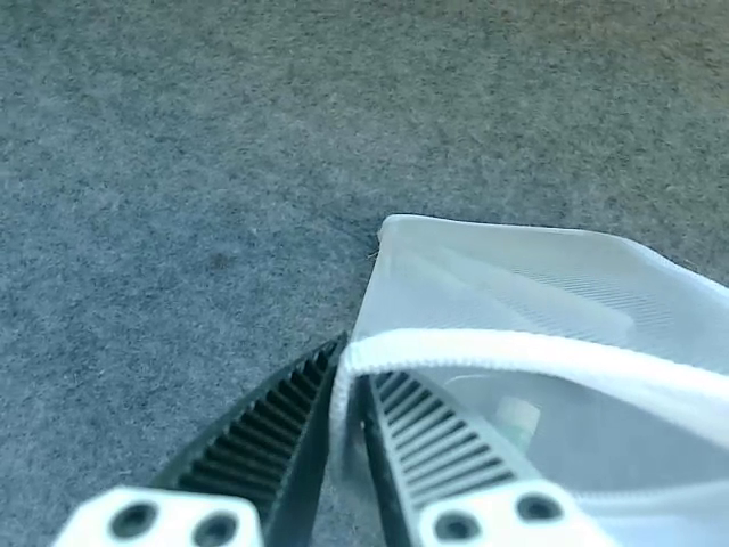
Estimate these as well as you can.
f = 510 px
<question>Is the point at (284, 274) less than 200 mm from the camera?</question>
<answer>no</answer>
<question>What's the z-distance of the point at (466, 148) from the camera in millimeters? Just the number.</question>
<answer>321</answer>
<question>What depth does the camera see the point at (340, 124) at in millimeters? Just the number.</question>
<answer>332</answer>
<question>Report the depth value at the point at (676, 288). Report lengths in millimeters. Just the number.</question>
<answer>268</answer>
<question>Depth-wise, which is further back, the point at (640, 123) or the point at (212, 339)?</question>
<answer>point at (640, 123)</answer>
<question>Tell me the distance from the viewpoint to the point at (71, 260). Report lengths in millimeters. Just the number.</question>
<answer>297</answer>
